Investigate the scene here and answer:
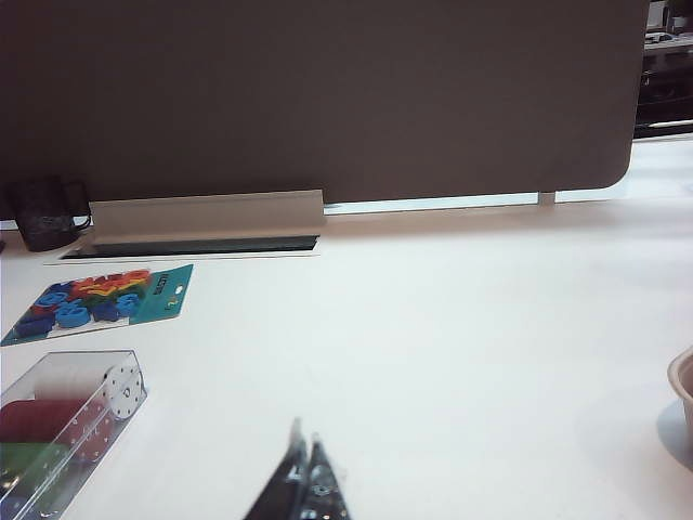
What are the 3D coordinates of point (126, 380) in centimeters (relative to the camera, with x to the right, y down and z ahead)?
(-17.0, 9.2, 37.1)

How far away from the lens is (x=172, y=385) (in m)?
0.407

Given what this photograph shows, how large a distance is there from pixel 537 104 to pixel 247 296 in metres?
0.441

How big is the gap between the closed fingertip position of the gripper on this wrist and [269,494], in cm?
22.6

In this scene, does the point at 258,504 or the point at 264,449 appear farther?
the point at 264,449

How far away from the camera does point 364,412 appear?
1.160 feet

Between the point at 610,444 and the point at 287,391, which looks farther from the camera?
the point at 287,391

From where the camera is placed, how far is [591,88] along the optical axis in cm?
62.6

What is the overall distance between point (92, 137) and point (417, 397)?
0.645 meters

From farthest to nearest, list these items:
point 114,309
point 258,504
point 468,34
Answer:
point 468,34 > point 114,309 > point 258,504

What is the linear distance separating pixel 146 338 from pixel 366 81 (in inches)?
16.54

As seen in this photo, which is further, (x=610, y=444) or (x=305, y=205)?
(x=305, y=205)

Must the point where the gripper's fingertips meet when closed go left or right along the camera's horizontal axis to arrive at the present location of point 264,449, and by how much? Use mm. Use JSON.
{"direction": "left", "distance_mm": 50}

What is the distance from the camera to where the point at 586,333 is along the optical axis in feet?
1.357

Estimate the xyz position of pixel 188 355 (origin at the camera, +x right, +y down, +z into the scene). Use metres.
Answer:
(-0.147, 0.088, 0.444)

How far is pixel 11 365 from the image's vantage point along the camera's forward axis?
0.459 m

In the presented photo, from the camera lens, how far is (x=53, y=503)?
29.3 cm

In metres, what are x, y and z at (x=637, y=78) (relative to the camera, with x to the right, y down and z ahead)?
(0.353, -0.224, 0.614)

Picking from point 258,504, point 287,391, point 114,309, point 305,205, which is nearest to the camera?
point 258,504

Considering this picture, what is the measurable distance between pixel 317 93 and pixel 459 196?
24.6 centimetres

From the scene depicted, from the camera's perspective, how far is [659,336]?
400mm

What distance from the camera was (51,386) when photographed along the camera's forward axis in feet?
1.176

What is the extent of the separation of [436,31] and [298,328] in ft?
1.356

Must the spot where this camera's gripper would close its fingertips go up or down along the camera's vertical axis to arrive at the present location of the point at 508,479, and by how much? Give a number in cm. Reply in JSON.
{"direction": "down", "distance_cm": 9.2}

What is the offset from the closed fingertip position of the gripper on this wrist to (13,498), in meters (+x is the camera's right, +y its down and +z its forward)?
(-0.175, 0.093, 0.169)

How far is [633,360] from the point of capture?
377 mm

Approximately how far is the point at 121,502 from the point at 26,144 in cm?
66.8
